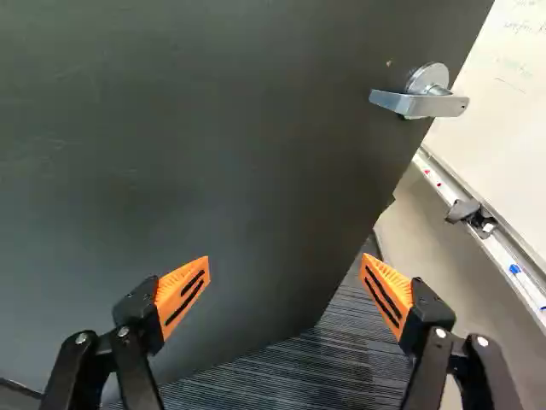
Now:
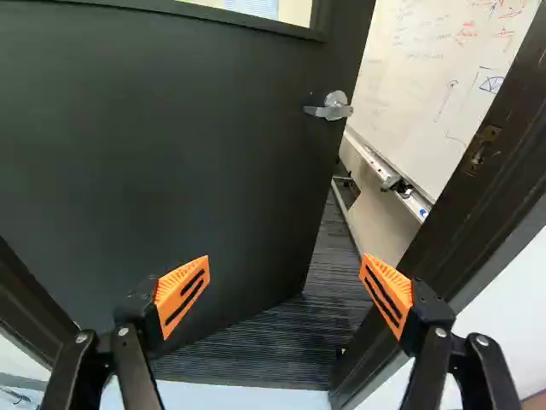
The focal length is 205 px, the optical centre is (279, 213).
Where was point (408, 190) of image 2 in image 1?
[487, 226]
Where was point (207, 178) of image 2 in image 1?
[179, 215]
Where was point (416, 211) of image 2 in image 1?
[504, 264]
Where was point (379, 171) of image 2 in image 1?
[442, 189]
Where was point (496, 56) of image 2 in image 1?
out of view
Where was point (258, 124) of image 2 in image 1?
[279, 122]
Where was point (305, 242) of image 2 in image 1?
[329, 280]
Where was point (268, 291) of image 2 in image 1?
[273, 329]
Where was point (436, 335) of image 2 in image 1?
on the gripper
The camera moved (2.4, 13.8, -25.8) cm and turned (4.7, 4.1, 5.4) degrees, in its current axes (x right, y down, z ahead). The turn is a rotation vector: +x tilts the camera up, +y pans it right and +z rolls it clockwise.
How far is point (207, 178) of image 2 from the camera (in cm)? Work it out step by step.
In image 1: (179, 215)
Lens distortion: small
Corrected for the turn = (179, 215) rotated by (-4.7, -4.1, -5.4) degrees = (161, 243)
Disparity in y = 243 − 178 = 65 px
Pixels from centre = 243 − 213 = 30 px
Depth = (focal length × move down − pixels from centre × move ahead) ÷ disparity = (205 × 13.8 − 30 × (-25.8)) ÷ 65 = (2829 − (-774)) ÷ 65 = 3603 ÷ 65 = 55.4 cm
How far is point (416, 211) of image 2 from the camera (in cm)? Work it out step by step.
In image 1: (504, 264)
Lens distortion: too large to triangulate
Depth by eye ≈ 81.0 cm
